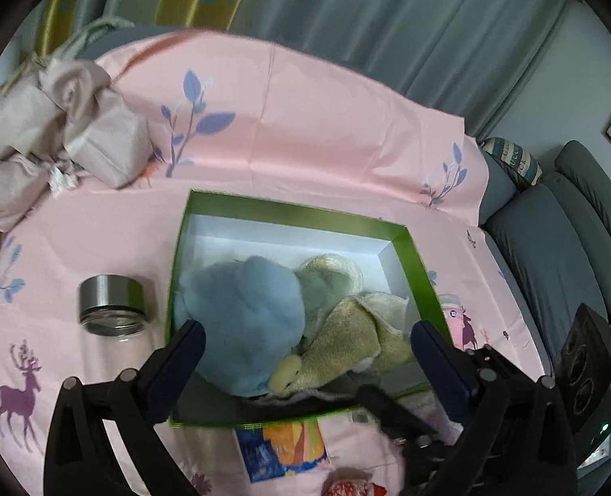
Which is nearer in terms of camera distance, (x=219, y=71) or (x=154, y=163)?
(x=219, y=71)

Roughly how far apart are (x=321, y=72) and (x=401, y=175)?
0.28m

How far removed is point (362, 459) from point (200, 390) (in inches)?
6.75

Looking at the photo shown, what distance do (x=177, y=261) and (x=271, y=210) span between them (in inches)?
4.45

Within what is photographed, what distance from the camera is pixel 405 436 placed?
0.288 ft

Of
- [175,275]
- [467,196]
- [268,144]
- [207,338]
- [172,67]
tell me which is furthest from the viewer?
[467,196]

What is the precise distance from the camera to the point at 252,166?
407 millimetres

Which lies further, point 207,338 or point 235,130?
point 235,130

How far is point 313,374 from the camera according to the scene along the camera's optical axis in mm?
170

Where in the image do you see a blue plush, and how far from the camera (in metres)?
[242,311], 0.151 metres

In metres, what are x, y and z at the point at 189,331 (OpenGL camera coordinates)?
(-0.049, -0.035, -0.092)

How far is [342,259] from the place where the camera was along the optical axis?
0.912ft

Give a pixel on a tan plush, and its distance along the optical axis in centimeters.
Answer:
(350,339), 18.4 centimeters

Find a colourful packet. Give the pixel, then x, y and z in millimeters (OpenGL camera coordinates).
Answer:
(282, 448), at (-19, -158, -147)

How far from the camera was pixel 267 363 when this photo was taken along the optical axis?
14.6cm

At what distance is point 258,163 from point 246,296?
1.029ft

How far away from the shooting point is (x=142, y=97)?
24.9 centimetres

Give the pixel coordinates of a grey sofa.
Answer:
(560,251)

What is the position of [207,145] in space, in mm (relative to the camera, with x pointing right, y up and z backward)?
(-159, 166, -354)

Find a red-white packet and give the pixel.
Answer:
(350, 492)

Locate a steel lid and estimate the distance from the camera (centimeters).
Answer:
(111, 307), 13.2 centimeters

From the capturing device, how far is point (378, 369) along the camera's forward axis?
0.665 ft

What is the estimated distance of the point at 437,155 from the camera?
0.50 meters
